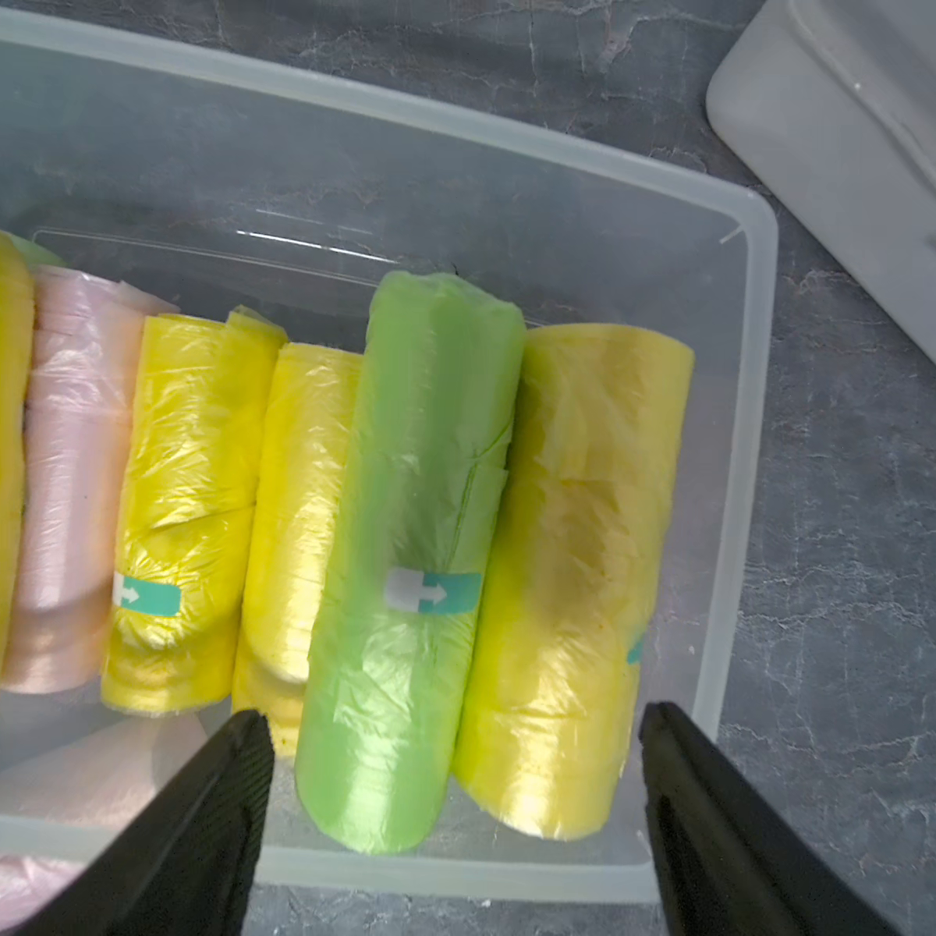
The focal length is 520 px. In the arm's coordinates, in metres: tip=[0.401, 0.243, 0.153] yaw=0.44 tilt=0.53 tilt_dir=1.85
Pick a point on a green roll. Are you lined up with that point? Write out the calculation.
Green roll: at (411, 551)
Spot straight below the gripper: (438, 666)
Error right in the picture ≈ -0.007 m
Error up in the picture ≈ 0.029 m
Picture right, in the arm's axes = (cos(yaw), sin(yaw)) = (cos(0.44), sin(0.44)) = (0.905, 0.426)
Picture up, in the arm's axes = (-sin(yaw), cos(yaw)) = (-0.426, 0.905)
Move = error right * picture right + error up * picture up = -0.007 * (0.905, 0.426) + 0.029 * (-0.426, 0.905) = (-0.019, 0.023) m
Target = tip + move = (0.401, 0.243) + (-0.019, 0.023) = (0.382, 0.266) m
Distance to move = sqrt((-0.019)^2 + 0.023^2) = 0.030 m
Lined up (within 0.02 m)? 0.030 >= 0.02, so no
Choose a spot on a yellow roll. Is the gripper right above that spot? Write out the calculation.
Yellow roll: at (581, 566)
Spot straight below the gripper: (438, 666)
Error right in the picture ≈ 0.039 m
Error up in the picture ≈ 0.025 m
Picture right, in the arm's axes = (cos(yaw), sin(yaw)) = (cos(0.44), sin(0.44)) = (0.905, 0.426)
Picture up, in the arm's axes = (-sin(yaw), cos(yaw)) = (-0.426, 0.905)
Move = error right * picture right + error up * picture up = 0.039 * (0.905, 0.426) + 0.025 * (-0.426, 0.905) = (0.025, 0.039) m
Target = tip + move = (0.401, 0.243) + (0.025, 0.039) = (0.426, 0.282) m
Distance to move = sqrt(0.025^2 + 0.039^2) = 0.046 m
Lined up (within 0.02 m)? 0.046 >= 0.02, so no
